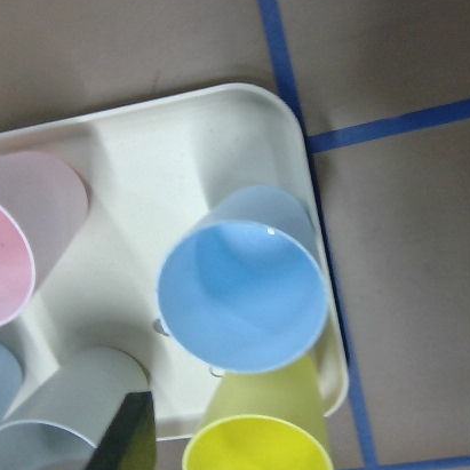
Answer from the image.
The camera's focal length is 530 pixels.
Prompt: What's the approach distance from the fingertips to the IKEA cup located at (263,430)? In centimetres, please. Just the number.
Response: 15.5

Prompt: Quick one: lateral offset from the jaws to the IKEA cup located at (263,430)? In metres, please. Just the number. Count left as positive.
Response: 0.021

